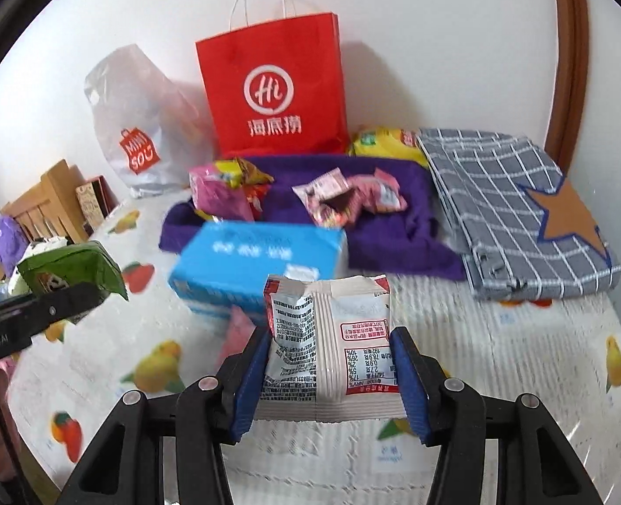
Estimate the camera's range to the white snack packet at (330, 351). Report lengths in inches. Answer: 4.1 in, roughly.
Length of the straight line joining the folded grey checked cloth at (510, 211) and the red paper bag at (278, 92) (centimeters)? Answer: Roughly 38.3 cm.
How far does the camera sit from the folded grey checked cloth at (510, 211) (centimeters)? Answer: Its depth is about 28.6 cm.
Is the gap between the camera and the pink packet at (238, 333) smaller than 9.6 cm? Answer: no
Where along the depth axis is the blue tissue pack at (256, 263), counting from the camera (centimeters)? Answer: I'd estimate 22.1 cm.
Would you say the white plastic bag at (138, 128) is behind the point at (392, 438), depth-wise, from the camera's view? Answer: yes
